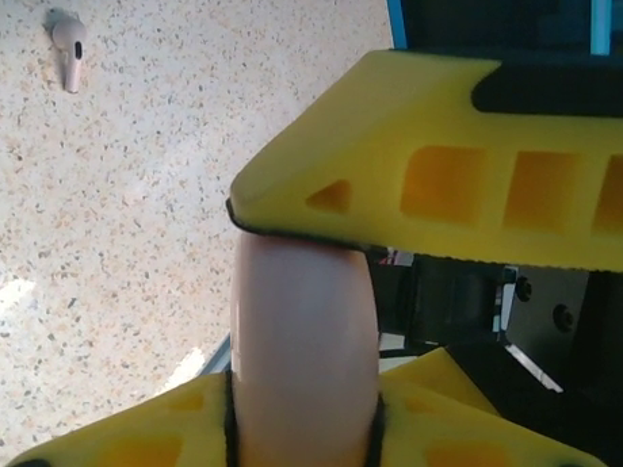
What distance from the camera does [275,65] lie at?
38.9 centimetres

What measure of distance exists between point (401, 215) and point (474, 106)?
16 mm

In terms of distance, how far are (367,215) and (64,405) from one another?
0.234m

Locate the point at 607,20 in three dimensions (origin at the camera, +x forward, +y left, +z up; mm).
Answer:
(558, -316, 227)

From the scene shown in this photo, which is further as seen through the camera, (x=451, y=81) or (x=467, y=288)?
(x=467, y=288)

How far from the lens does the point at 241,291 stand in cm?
7.2

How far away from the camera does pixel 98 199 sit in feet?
0.846

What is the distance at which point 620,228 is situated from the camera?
0.224ft

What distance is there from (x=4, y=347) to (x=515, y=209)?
0.224m

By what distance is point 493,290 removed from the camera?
40.8 cm

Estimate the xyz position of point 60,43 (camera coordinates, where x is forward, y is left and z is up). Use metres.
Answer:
(0.228, 0.113, 0.085)

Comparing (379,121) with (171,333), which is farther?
(171,333)

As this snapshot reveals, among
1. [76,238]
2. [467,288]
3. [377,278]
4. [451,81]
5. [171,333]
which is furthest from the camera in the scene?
[377,278]

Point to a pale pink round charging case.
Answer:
[302, 362]

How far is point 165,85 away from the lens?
293 millimetres

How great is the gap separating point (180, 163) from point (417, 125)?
26.0 cm

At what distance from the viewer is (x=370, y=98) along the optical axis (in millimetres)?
71

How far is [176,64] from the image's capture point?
0.300 meters
